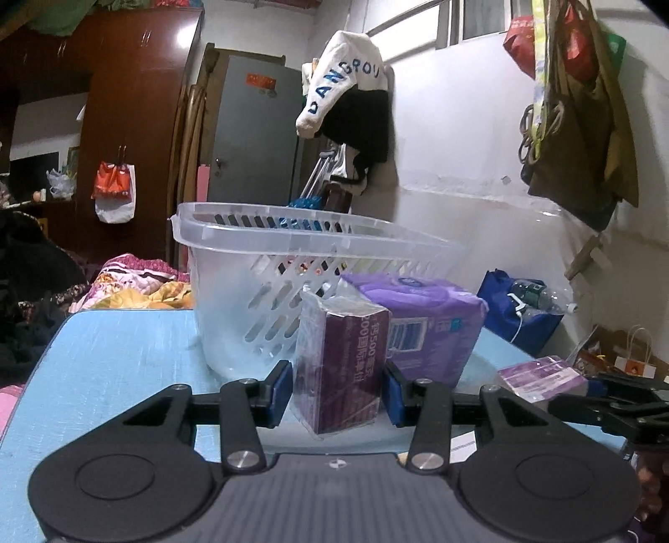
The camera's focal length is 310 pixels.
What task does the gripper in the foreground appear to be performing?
Grasping a small wrapped box
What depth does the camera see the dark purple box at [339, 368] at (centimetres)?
13.1 centimetres
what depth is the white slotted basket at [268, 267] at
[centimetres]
21.1 centimetres
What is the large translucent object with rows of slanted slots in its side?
It is a plastic basket.
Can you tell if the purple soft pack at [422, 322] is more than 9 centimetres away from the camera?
yes
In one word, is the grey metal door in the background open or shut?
Shut
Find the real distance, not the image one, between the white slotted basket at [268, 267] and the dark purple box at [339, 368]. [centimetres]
10.6 centimetres
